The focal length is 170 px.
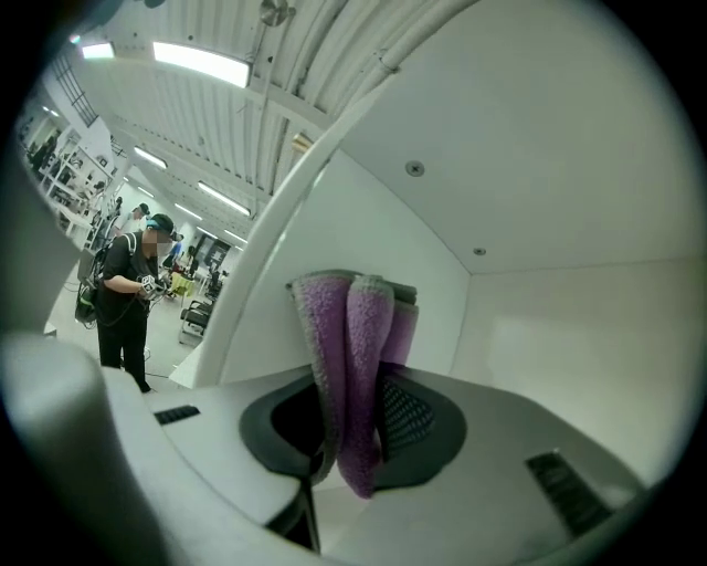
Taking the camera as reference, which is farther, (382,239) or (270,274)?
(382,239)

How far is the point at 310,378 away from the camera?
0.251 ft

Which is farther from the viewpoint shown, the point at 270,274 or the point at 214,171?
the point at 214,171

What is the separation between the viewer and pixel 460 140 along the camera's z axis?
7.8 centimetres

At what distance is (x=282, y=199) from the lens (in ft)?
0.325

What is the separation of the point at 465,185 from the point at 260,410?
0.605 ft

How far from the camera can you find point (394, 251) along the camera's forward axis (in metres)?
0.146

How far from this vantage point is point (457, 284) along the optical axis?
203mm

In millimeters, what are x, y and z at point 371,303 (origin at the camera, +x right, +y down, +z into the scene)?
(10, 13, 95)

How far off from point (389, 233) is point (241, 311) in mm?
128

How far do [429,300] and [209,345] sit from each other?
0.626 ft

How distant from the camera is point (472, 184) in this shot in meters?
0.103

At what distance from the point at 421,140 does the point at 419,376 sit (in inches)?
5.87

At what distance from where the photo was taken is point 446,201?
13.1 centimetres

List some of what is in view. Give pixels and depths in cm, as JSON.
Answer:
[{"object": "cloth", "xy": [351, 377], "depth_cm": 8.3}]

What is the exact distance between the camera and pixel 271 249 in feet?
0.314

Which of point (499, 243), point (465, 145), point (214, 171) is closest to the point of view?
point (465, 145)

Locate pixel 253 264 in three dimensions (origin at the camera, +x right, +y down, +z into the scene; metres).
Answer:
(-0.060, -0.009, 0.090)
